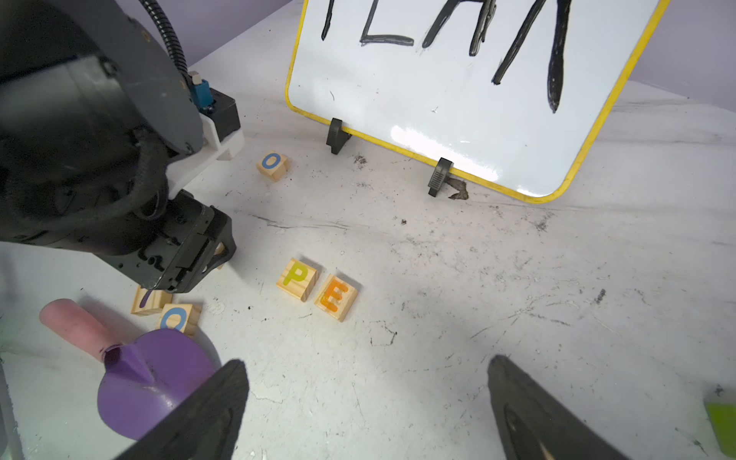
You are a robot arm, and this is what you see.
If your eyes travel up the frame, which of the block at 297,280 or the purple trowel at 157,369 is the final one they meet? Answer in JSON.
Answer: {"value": "the block"}
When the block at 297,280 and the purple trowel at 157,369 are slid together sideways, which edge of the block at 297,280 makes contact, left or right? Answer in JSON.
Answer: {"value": "left"}
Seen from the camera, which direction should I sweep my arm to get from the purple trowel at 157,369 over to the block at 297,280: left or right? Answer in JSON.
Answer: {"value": "right"}
